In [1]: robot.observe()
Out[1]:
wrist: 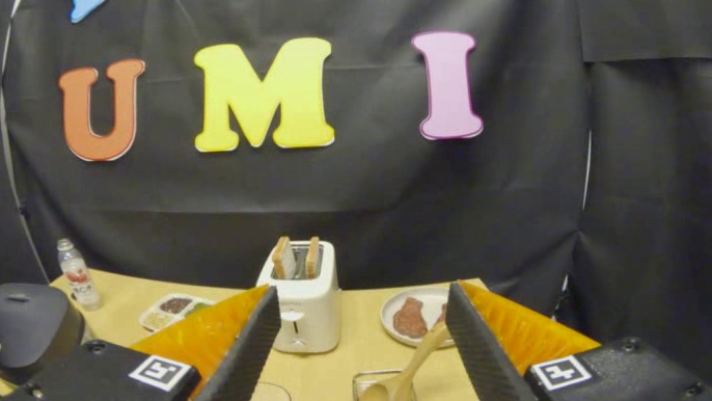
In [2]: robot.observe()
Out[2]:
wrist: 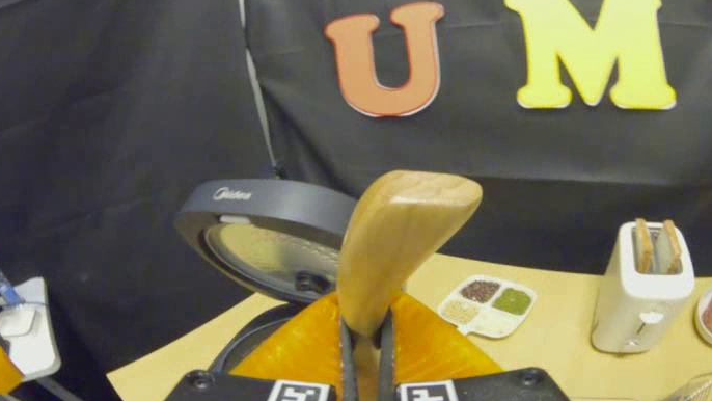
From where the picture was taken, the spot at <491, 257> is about 31.4 inches away.
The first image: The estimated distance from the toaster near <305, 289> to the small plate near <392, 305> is 9.4 inches.
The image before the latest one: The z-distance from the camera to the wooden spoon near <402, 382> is 13.9 inches.
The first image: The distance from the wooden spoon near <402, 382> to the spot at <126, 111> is 36.5 inches.
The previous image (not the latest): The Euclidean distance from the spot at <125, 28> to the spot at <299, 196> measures 29.7 inches.
